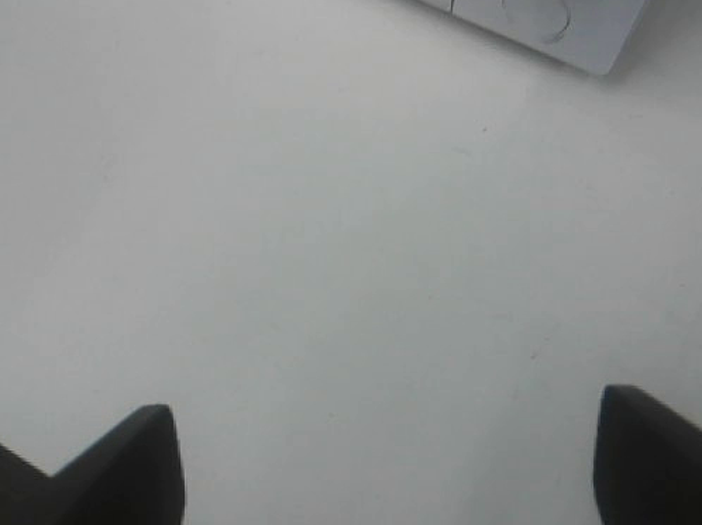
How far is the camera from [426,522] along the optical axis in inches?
12.68

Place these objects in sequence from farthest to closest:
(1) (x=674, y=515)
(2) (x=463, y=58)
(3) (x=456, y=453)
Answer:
(2) (x=463, y=58)
(3) (x=456, y=453)
(1) (x=674, y=515)

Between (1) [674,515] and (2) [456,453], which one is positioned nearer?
(1) [674,515]

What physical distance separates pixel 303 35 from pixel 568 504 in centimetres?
28.4

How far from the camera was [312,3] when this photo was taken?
410 mm

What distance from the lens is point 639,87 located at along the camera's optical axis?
38.4 centimetres

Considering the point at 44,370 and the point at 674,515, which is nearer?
the point at 674,515

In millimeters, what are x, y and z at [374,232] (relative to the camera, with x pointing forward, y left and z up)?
(366, -12, 15)

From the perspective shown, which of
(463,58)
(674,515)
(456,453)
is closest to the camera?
(674,515)

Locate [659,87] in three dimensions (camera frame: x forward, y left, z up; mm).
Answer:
(383, -168, 96)

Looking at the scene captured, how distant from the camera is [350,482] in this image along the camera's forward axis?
32.9cm

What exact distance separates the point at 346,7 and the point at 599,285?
21.1 cm

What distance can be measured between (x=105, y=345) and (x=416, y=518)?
17.3 cm

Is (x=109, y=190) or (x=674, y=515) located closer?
(x=674, y=515)

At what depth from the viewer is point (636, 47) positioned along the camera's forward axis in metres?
0.39

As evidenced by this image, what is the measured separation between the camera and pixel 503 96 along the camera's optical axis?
387 millimetres

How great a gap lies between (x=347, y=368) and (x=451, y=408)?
5.4 centimetres

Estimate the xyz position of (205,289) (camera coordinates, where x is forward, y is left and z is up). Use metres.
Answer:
(0.361, 0.074, -0.014)

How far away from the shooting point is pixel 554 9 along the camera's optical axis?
1.125 ft

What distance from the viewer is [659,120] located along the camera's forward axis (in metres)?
0.38

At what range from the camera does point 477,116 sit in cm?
38.4

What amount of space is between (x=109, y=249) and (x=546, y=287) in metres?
0.23

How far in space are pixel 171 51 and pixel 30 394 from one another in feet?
0.66
